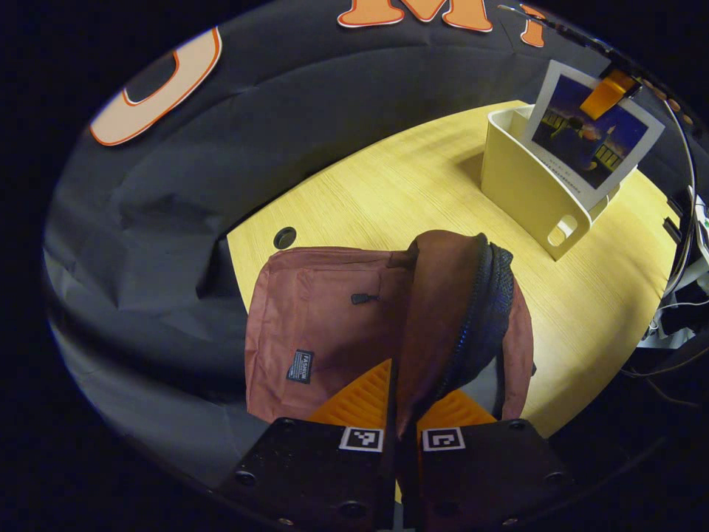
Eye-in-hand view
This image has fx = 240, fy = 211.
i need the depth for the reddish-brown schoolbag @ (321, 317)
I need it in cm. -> 30.2 cm or so.
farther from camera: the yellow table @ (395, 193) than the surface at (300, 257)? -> Yes
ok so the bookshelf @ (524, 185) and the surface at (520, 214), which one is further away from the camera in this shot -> The surface at (520, 214) sits farther back.
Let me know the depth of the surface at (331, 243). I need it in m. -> That's 0.450 m.
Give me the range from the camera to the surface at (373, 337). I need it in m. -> Around 0.278 m.
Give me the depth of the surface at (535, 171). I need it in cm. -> Close to 23.3 cm.
